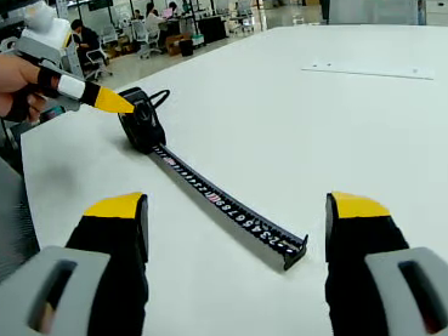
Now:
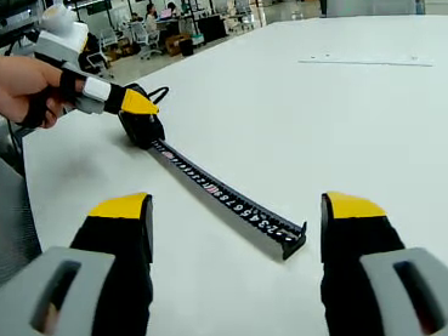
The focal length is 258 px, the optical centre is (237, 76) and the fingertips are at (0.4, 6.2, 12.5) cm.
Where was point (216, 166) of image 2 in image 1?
[217, 174]
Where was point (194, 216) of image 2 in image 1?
[195, 224]
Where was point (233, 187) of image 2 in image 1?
[235, 197]
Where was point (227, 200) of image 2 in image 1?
[229, 210]
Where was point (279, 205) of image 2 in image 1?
[280, 216]
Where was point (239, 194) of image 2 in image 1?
[241, 204]
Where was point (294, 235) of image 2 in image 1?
[295, 247]
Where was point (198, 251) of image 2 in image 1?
[199, 259]
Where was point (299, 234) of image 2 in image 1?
[300, 246]
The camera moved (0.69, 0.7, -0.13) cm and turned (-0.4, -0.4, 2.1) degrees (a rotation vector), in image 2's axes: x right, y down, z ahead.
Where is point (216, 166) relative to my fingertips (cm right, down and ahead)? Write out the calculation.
In image 1: (217, 174)
Lens distortion: small
Corrected for the turn = (217, 174) rotated by (0.4, 0.4, -2.1) degrees = (222, 173)
Disparity in y = 173 - 166 = 7 px, too small to triangulate
Depth by eye ≈ 27.5 cm
Right of the camera ≈ -2.4 cm
Down from the camera ≈ 10.1 cm
Offset = (right, down, depth) - fingertips = (-2.4, 10.1, 27.5) - (0.4, 6.2, 12.5) = (-2.8, 3.9, 15.0) cm
Between the fingers? no
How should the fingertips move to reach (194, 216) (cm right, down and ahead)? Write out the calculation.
In image 1: (195, 224)
Lens distortion: too large to triangulate
Depth by eye ≈ 20.6 cm
Right of the camera ≈ -3.9 cm
Down from the camera ≈ 12.7 cm
Offset = (right, down, depth) - fingertips = (-3.9, 12.7, 20.6) - (0.4, 6.2, 12.5) = (-4.3, 6.5, 8.1) cm
Between the fingers? no
